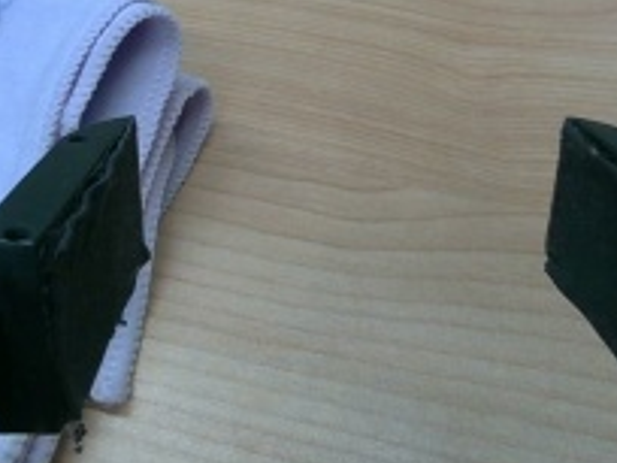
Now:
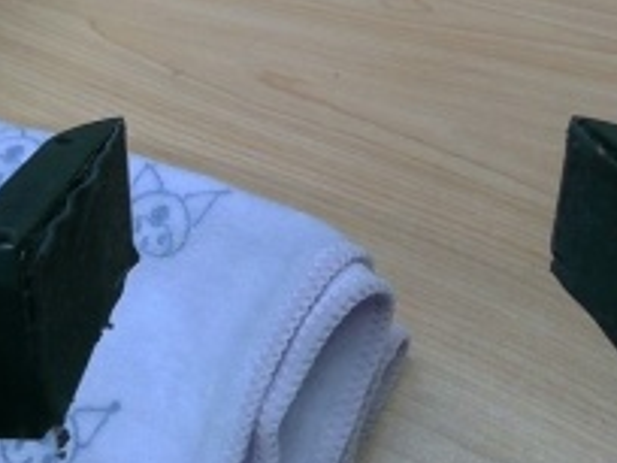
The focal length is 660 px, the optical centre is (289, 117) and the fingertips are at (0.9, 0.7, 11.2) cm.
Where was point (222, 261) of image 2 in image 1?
[30, 31]
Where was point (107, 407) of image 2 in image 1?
out of view
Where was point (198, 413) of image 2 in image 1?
[14, 150]
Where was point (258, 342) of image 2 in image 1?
[60, 70]
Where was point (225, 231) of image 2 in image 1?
[32, 7]
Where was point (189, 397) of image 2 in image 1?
[4, 141]
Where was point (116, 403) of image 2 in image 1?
out of view
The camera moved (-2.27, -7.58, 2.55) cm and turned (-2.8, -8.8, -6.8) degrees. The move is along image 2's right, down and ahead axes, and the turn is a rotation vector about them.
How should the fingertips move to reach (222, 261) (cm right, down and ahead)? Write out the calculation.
Same point in image 1: (30, 31)
Lens distortion: small
Without the rotation = (30, 31) rotated by (2.8, 8.8, 6.8) degrees = (153, -21)
Disparity in y = -21 − 261 = -282 px
Pixels from centre = -21 − 117 = -138 px
Depth = (focal length × move down − pixels from centre × move ahead) ÷ disparity = (660 × (-7.58) − (-138) × 2.55) ÷ (-282) = (-5002.8 − (-351.9)) ÷ (-282) = -4650.9 ÷ (-282) = 16.5 cm
Right of the camera = (x − centre x) × depth ÷ focal length = (222 − 289) × 16.5 ÷ 660 = -1.7 cm
Down from the camera = (y − centre y) × depth ÷ focal length = (261 − 117) × 16.5 ÷ 660 = 3.6 cm
Offset = (right, down, depth) − fingertips = (-1.7, 3.6, 16.5) − (0.9, 0.7, 11.2) = (-2.6, 2.9, 5.3) cm
Between the fingers? no
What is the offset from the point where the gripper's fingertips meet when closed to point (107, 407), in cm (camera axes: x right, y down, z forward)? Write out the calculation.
Same point in image 1: out of view, so can't triangulate
Depth ≈ 15.8 cm
Right of the camera = (x − centre x) × depth ÷ focal length = (107 − 289) × 15.8 ÷ 660 = -4.4 cm
Down from the camera = (y − centre y) × depth ÷ focal length = (407 − 117) × 15.8 ÷ 660 = 6.9 cm
Offset = (right, down, depth) − fingertips = (-4.4, 6.9, 15.8) − (0.9, 0.7, 11.2) = (-5.3, 6.2, 4.6) cm
Between the fingers? no
